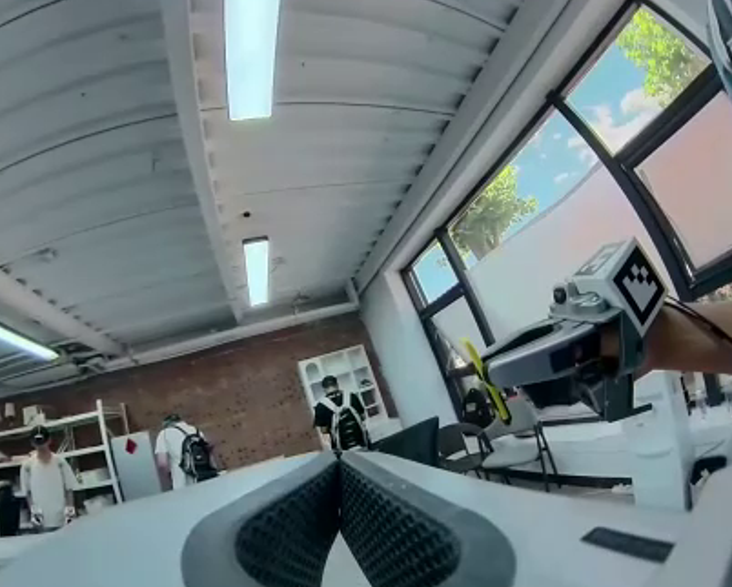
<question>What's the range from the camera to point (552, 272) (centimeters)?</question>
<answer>About 222 cm.</answer>
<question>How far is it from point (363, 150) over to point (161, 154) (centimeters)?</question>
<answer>About 153 cm.</answer>
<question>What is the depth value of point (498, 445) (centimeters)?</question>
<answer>About 236 cm.</answer>
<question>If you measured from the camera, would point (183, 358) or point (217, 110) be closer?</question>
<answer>Point (217, 110).</answer>
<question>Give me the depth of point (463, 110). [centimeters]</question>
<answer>About 204 cm.</answer>
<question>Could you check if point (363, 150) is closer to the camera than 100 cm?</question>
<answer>Nope.</answer>
